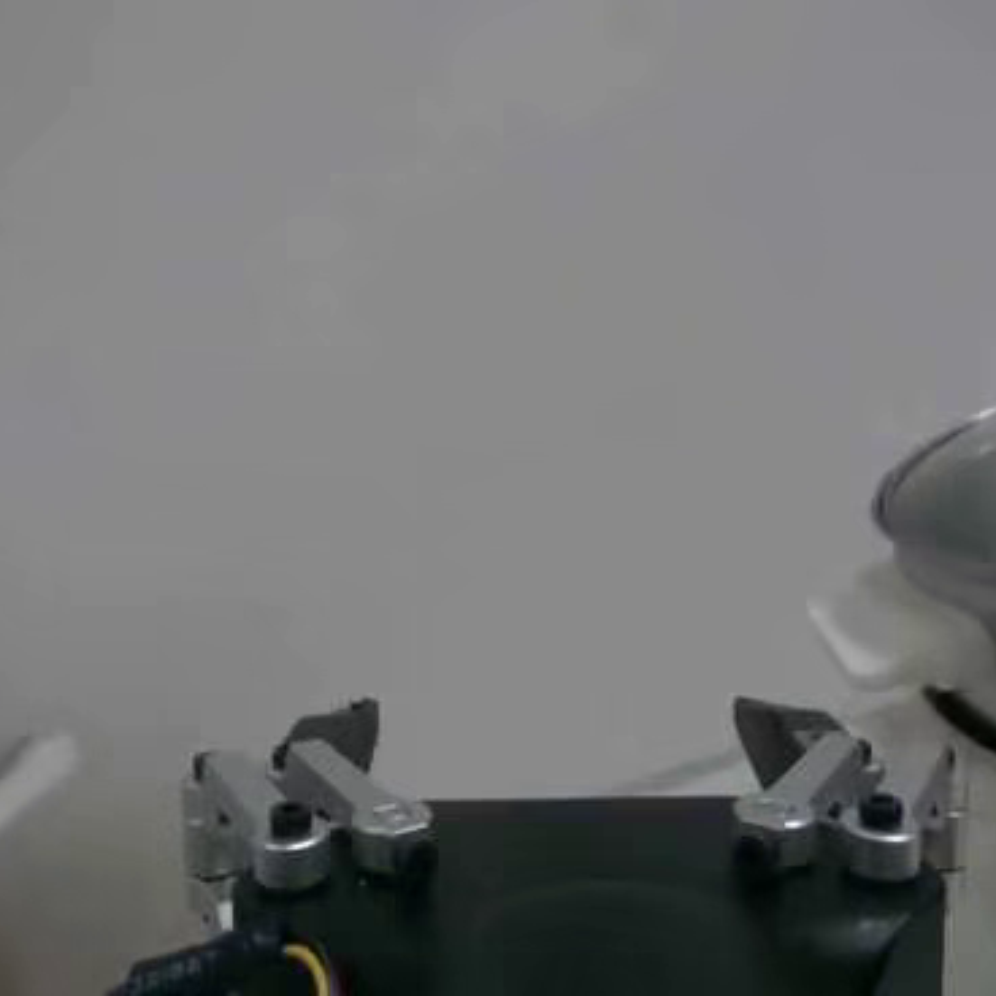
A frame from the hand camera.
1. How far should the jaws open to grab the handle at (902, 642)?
Around 0.042 meters.
